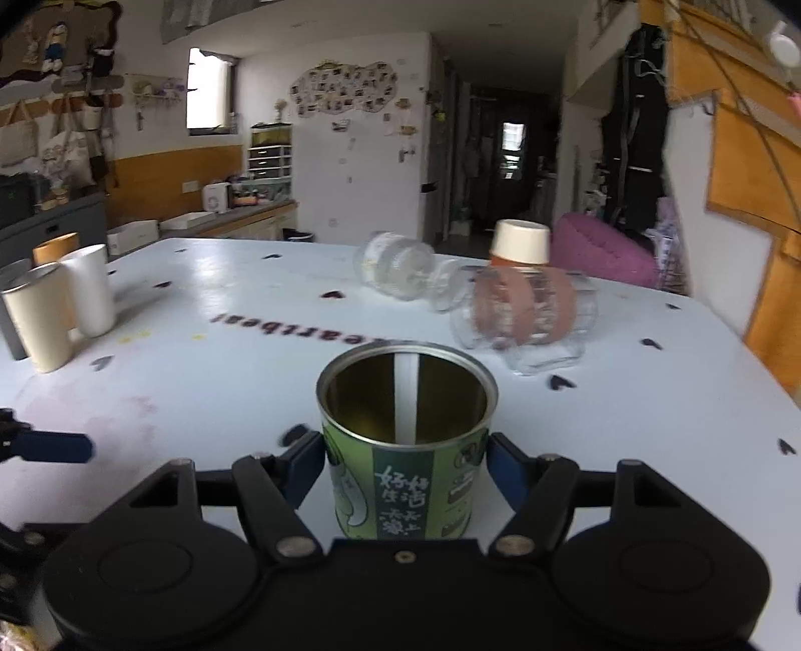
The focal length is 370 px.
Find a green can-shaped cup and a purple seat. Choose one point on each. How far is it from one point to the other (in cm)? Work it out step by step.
Green can-shaped cup: at (407, 410), depth ~ 16.4 cm
Purple seat: at (588, 245), depth ~ 92.3 cm
Offset in the image plane ~ 59.0 cm
Depth offset = 92.3 - 16.4 = 75.9 cm
Distance = sqrt(offset in the image plane**2 + depth offset**2) = sqrt(59.0**2 + 75.9**2) = 96.1 cm
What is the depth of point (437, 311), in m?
0.416
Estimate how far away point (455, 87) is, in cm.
321.6
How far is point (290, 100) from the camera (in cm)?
250.0
